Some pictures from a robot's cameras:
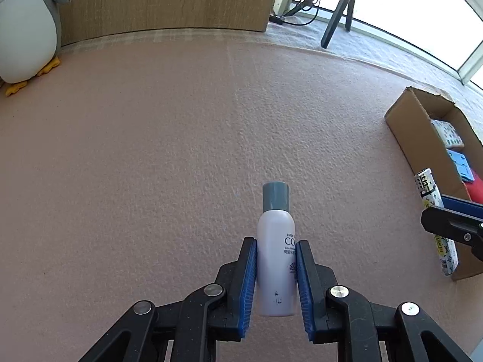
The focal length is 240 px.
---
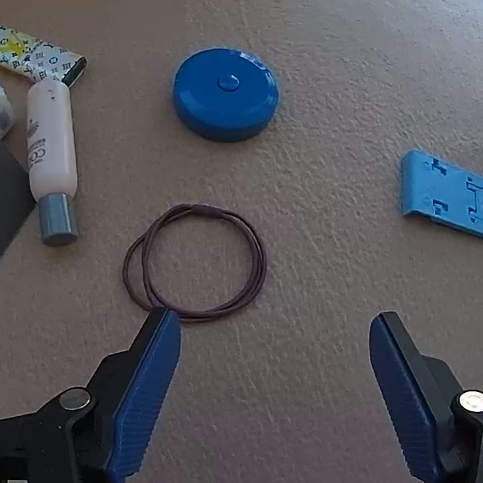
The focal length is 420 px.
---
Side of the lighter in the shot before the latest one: right.
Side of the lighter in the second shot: left.
